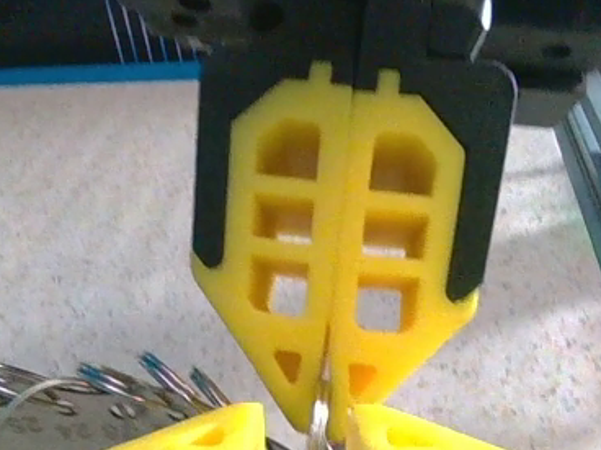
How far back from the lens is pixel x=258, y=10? ~111 millimeters.
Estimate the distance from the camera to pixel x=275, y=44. ~106 millimeters.
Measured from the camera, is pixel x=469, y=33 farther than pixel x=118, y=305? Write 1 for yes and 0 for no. 0
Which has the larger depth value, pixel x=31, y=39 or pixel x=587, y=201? Pixel x=31, y=39.
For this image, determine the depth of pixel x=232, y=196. ~109 millimeters.
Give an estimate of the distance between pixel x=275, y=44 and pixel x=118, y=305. ~336 millimeters.
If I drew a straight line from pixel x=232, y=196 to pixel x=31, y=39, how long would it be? ~746 millimeters.
